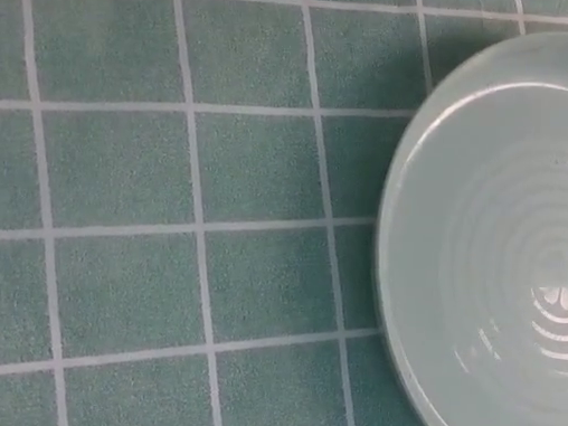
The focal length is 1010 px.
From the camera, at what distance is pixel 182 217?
0.34 m

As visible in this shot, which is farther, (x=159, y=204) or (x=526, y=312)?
(x=526, y=312)

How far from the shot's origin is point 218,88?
0.35 m

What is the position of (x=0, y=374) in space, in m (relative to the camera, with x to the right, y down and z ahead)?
(-0.084, 0.048, 0.301)

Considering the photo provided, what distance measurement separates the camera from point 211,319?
1.096ft

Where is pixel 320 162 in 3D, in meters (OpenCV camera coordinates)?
(0.013, -0.018, 0.364)

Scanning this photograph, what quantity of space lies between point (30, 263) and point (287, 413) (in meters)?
0.10

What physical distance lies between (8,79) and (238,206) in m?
0.08

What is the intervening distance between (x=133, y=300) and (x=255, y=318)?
0.04 metres

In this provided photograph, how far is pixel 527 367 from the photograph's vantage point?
37.3 centimetres

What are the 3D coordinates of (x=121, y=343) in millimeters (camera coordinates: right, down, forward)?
(-51, 41, 319)

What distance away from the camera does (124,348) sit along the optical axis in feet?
1.05

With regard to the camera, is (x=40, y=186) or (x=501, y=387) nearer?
(x=40, y=186)

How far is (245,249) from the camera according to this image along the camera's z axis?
1.129 ft

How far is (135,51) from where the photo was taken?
341 millimetres

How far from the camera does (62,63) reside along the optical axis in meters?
0.33

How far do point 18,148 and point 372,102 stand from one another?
0.431 ft

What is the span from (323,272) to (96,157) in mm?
87

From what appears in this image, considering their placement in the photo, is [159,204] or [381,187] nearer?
[159,204]

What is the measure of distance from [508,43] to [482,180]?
53mm

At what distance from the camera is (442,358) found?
35.7 centimetres
